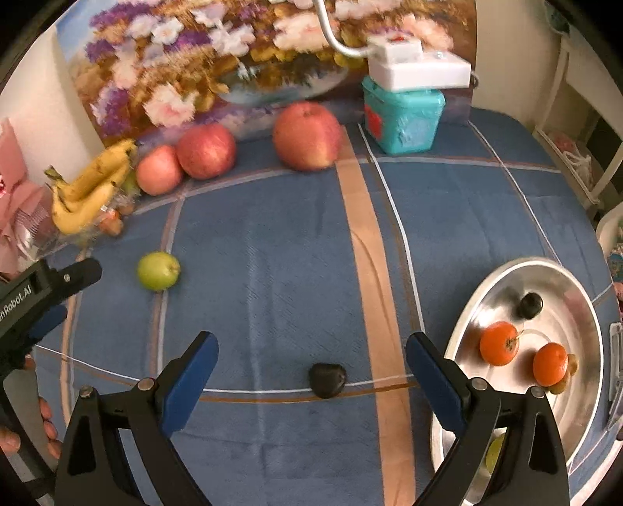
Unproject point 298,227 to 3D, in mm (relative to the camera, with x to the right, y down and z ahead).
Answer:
(-10, -36, 213)

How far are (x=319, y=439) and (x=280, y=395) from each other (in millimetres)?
46

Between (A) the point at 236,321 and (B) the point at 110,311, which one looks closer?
(A) the point at 236,321

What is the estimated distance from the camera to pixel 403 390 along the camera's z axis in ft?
0.493

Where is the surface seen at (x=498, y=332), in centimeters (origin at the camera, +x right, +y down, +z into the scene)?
(14.0, 4.9, 13.2)

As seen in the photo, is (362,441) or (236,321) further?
(236,321)

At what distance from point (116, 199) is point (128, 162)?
66 millimetres

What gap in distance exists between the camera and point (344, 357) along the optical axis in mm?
167

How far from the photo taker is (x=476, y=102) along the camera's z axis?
28.7 cm

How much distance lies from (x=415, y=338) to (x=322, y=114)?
216 millimetres

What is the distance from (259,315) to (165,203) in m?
0.206

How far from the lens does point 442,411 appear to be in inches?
2.63

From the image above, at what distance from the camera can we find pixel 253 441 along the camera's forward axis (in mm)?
146

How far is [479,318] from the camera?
0.152 metres

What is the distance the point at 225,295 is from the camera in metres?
0.198

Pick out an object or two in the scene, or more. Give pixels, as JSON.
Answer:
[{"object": "dark fruit", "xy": [529, 305]}]

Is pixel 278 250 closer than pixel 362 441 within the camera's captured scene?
No

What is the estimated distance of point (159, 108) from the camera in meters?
0.225
